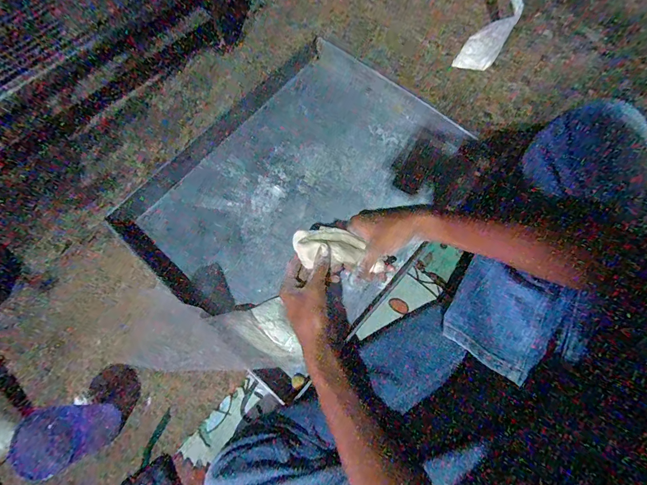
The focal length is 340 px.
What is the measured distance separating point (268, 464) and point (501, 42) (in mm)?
759

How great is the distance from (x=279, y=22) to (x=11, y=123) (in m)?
0.506

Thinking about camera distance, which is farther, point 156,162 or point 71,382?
point 156,162

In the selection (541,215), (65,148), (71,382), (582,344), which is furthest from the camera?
(65,148)

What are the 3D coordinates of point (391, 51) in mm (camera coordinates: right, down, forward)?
(136, -379, 680)

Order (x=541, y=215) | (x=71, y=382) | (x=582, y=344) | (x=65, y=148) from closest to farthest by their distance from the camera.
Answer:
1. (x=582, y=344)
2. (x=541, y=215)
3. (x=71, y=382)
4. (x=65, y=148)

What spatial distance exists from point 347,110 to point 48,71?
519 millimetres

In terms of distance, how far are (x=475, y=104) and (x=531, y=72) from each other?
0.115m

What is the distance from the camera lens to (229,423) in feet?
1.568

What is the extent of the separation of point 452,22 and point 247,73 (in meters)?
0.414

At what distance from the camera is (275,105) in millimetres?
652

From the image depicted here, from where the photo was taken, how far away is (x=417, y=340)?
0.463m

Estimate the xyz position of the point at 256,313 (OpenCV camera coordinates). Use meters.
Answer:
(-0.098, 0.106, 0.508)

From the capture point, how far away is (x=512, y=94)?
0.639m

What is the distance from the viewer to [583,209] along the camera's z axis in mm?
409

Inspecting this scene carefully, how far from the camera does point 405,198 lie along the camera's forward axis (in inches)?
22.91

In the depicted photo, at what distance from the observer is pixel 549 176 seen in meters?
0.434

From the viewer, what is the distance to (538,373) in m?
0.395

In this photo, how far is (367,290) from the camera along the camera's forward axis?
53.1 centimetres

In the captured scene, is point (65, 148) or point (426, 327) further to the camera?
point (65, 148)

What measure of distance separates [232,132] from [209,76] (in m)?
0.139

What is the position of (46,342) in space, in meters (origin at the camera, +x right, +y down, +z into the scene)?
(-0.420, 0.151, 0.519)

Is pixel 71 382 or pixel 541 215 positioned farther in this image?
pixel 71 382
